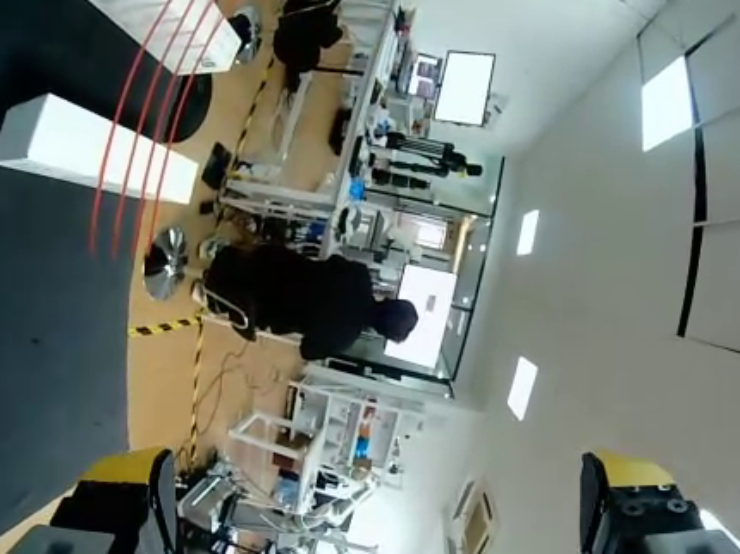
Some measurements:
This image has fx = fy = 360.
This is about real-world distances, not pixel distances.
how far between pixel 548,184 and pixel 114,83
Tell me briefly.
Measured point to point, pixel 548,184 and pixel 114,83 are 4.62m apart.
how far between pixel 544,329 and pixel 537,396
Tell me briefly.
Measured point to point, pixel 544,329 and pixel 537,396 are 0.70m apart.
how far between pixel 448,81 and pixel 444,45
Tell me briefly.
Measured point to point, pixel 448,81 and pixel 444,45 are 1.36m apart.
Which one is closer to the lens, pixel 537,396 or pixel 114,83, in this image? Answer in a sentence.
Of the two, pixel 537,396 and pixel 114,83, the one nearest the camera is pixel 114,83.
